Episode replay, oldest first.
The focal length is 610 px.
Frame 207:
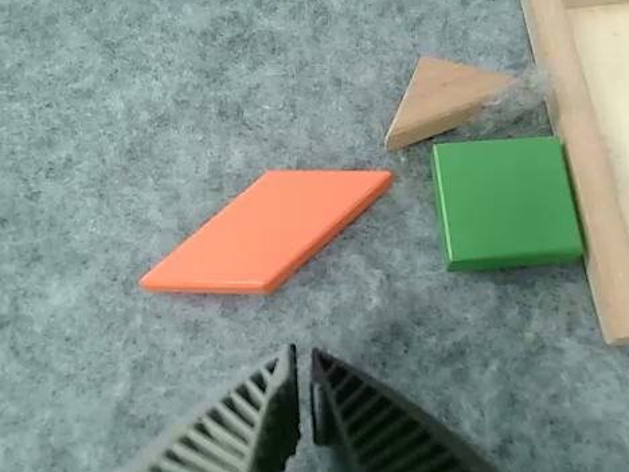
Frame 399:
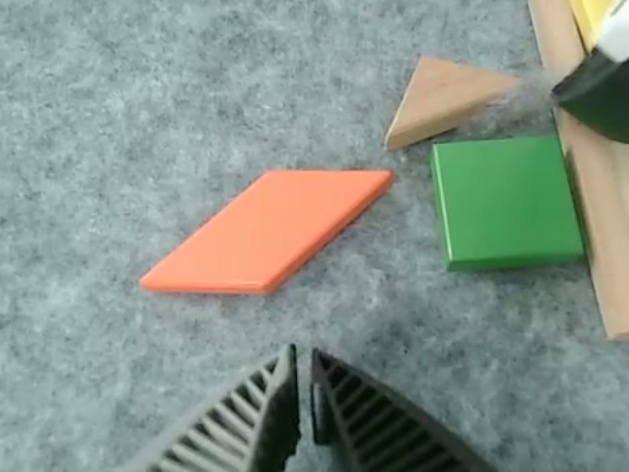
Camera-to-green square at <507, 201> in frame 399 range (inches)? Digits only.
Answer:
6.1
